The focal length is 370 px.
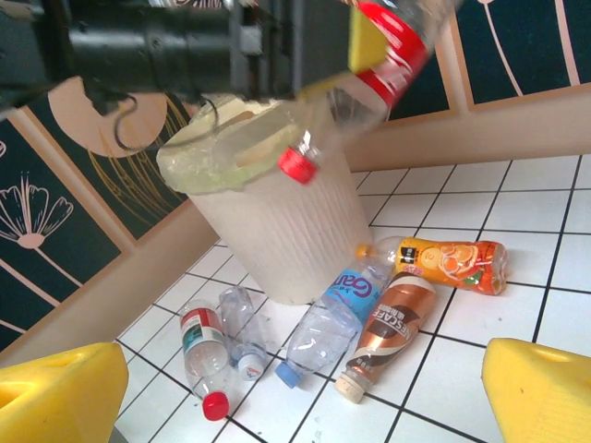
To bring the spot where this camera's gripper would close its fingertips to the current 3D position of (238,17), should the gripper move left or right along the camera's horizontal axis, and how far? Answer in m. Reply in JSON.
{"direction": "left", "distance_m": 0.035}

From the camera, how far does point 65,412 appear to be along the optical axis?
71mm

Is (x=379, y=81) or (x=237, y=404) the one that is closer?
(x=379, y=81)

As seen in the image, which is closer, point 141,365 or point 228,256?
point 141,365

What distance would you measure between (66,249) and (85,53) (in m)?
0.647

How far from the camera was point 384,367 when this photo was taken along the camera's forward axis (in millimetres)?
423

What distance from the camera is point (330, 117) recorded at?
0.830 feet

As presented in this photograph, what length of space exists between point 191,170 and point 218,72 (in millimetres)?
224

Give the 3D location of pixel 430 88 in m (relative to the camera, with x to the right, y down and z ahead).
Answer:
(0.250, -0.253, 0.669)

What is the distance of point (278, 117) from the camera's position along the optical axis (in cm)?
42.6

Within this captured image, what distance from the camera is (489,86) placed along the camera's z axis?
0.610 meters

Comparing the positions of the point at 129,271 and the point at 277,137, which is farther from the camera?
the point at 129,271

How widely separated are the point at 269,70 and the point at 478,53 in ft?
1.710

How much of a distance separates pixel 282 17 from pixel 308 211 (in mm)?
309

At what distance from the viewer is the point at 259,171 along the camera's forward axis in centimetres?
44.3

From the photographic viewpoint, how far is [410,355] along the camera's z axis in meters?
0.432

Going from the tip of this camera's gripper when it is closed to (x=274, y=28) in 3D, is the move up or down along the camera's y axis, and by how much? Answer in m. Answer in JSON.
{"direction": "up", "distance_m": 0.150}

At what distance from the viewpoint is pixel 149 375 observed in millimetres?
615

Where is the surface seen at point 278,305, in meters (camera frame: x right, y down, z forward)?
(-0.028, 0.134, 0.616)

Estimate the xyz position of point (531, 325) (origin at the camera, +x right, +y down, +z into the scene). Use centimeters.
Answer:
(25.9, 11.0, 39.6)

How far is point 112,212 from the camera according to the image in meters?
0.818

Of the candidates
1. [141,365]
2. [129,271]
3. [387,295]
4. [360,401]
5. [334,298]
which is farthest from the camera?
[129,271]

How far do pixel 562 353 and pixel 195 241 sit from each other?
94.3cm

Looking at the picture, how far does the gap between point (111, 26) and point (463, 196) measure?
0.581 metres

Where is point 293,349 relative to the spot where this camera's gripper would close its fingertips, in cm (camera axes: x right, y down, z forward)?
(-0.5, 11.9, 35.9)

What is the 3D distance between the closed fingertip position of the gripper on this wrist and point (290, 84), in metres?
0.174

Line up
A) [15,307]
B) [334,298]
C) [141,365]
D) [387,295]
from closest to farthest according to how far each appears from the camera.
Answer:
[387,295]
[334,298]
[141,365]
[15,307]
